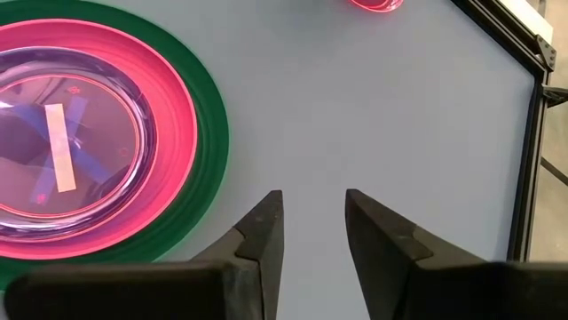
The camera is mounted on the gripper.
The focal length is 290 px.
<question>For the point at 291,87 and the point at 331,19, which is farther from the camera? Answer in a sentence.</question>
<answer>I think the point at 331,19.</answer>
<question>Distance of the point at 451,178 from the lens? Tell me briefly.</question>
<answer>Depth: 44.1 centimetres.</answer>
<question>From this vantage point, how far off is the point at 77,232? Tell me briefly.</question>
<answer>22.3 centimetres from the camera.</answer>
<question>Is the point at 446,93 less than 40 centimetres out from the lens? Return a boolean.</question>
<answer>false</answer>
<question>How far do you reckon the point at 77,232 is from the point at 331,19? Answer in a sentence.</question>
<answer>They're about 41.9 centimetres apart.</answer>
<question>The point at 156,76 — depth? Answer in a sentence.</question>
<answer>It's roughly 27.5 centimetres from the lens.</answer>
